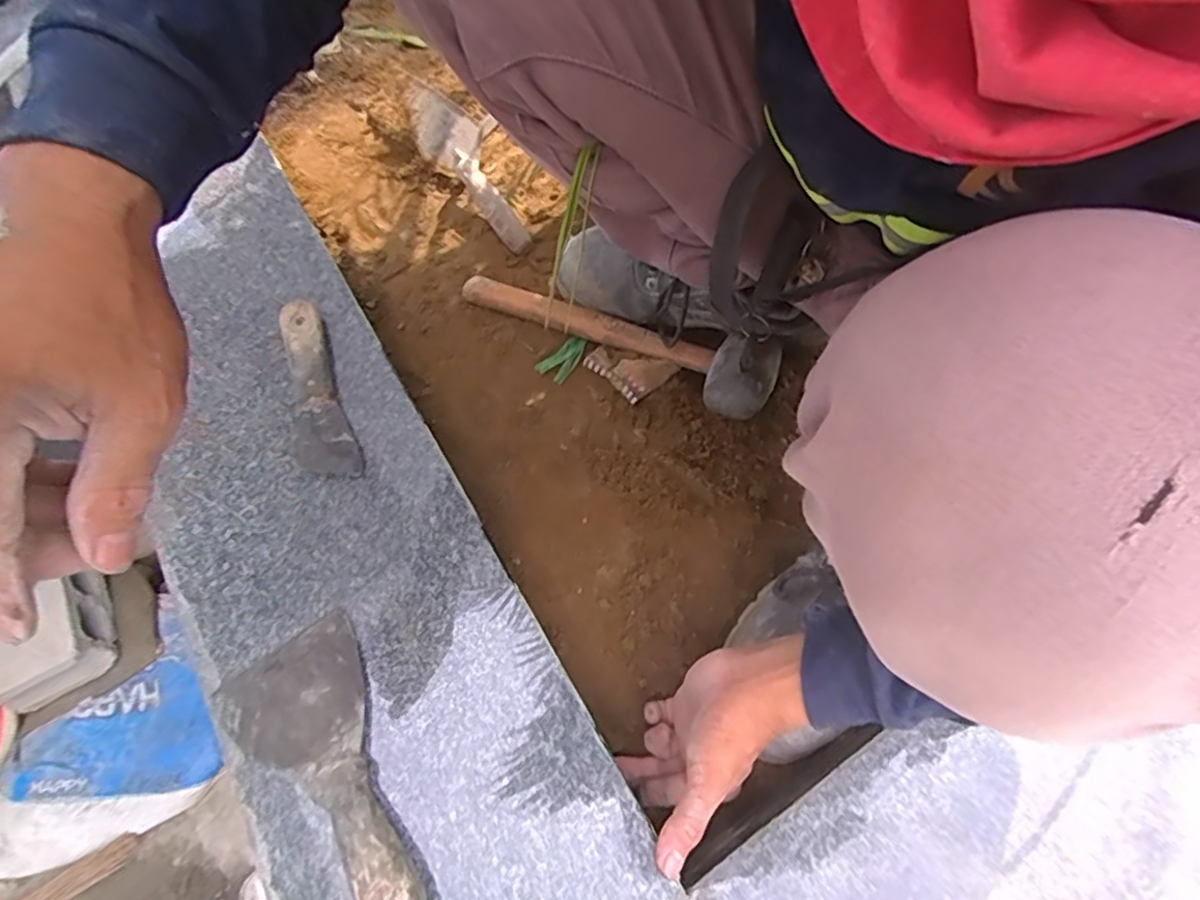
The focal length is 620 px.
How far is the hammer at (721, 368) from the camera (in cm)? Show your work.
Edges: (462, 296), (780, 368)
True size across the line of sight ~ 32.6 cm
Size in the image = sqrt((780 - 462)**2 + (368 - 296)**2) = 326 px
Distance from the camera = focal length * true size / size in the image = 620 * 32.6 / 326 = 62.0 cm
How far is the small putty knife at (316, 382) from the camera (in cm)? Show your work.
Edges: (286, 303), (340, 477)
True size across the line of sight ~ 14.9 cm
Size in the image = sqrt((340 - 286)**2 + (477 - 303)**2) = 182 px
Distance from the camera = focal length * true size / size in the image = 620 * 14.9 / 182 = 50.8 cm
